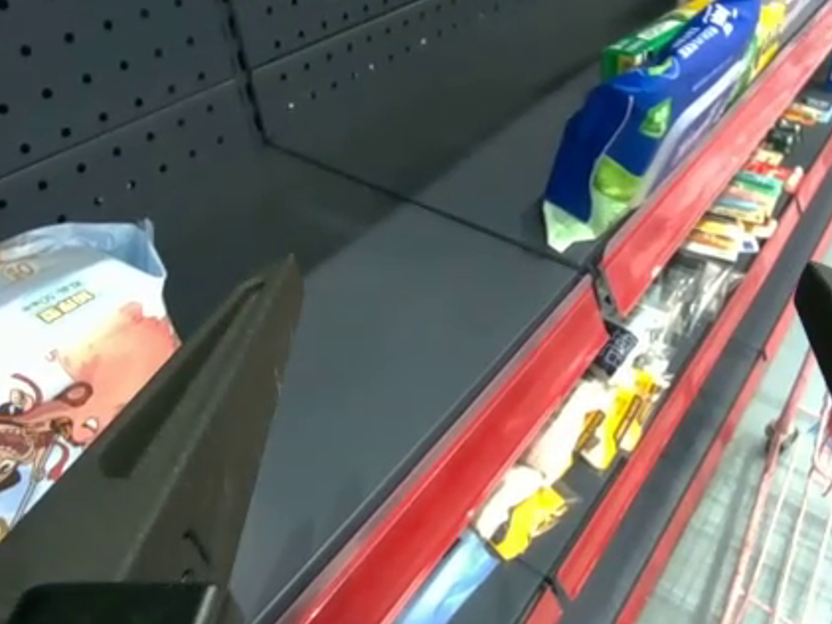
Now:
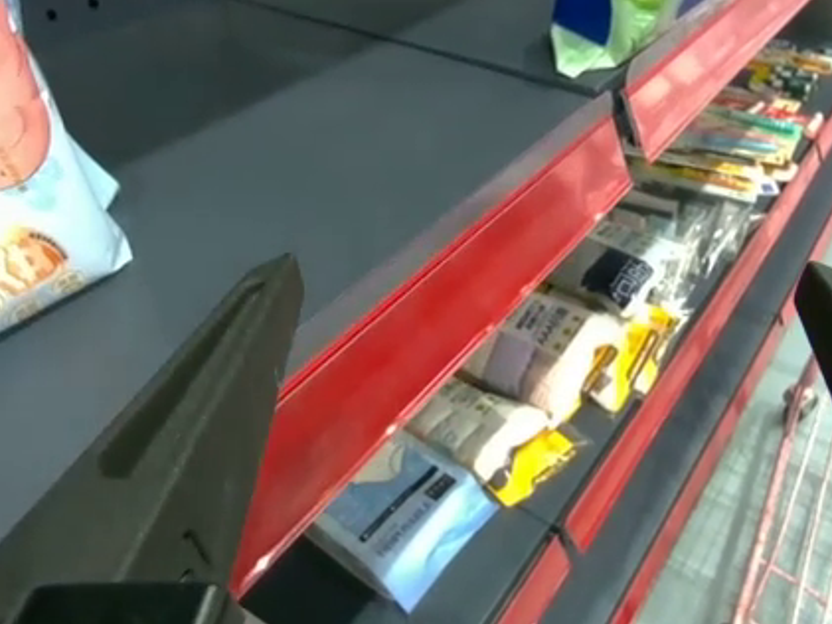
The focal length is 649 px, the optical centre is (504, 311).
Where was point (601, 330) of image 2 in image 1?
[591, 397]
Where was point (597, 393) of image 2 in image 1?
[587, 453]
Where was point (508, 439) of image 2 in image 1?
[507, 499]
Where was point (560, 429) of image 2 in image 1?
[553, 487]
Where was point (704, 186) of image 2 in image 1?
[689, 245]
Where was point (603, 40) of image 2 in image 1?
[586, 219]
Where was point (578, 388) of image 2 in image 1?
[570, 448]
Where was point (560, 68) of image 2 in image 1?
[550, 242]
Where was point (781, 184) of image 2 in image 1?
[761, 241]
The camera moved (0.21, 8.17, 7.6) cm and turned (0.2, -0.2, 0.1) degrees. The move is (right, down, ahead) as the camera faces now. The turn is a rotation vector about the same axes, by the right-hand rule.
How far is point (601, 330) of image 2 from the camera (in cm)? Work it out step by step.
Match in image 1: (591, 397)
Lens distortion: small
Without the rotation = (591, 397) rotated by (-0.2, 0.2, -0.1) degrees = (594, 399)
Parallax in y = 399 - 330 = 69 px
Pixels from centre = 399 - 311 = 88 px
Depth = (focal length * move down - pixels from centre * move ahead) / parallax = (649 * 8.17 - 88 * 7.6) / 69 = (5302.33 - 668.8) / 69 = 4633.53 / 69 = 67.2 cm
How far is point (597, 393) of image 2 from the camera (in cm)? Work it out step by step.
Match in image 1: (587, 453)
Lens distortion: small
Without the rotation = (587, 453) rotated by (-0.2, 0.2, -0.1) degrees = (590, 455)
Parallax in y = 455 - 393 = 62 px
Pixels from centre = 455 - 311 = 144 px
Depth = (focal length * move down - pixels from centre * move ahead) / parallax = (649 * 8.17 - 144 * 7.6) / 62 = (5302.33 - 1094.4) / 62 = 4207.93 / 62 = 67.9 cm
